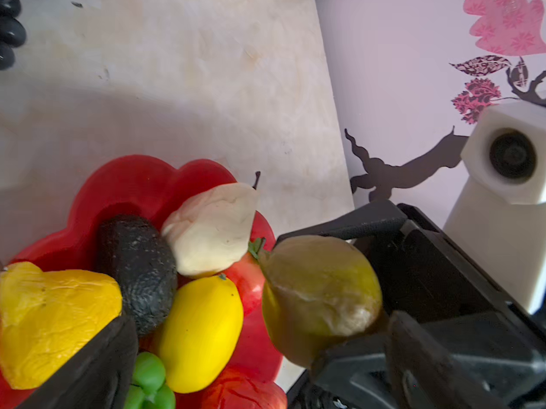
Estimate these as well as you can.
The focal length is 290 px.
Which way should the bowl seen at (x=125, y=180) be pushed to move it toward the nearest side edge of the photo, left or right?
left
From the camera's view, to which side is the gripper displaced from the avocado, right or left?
right
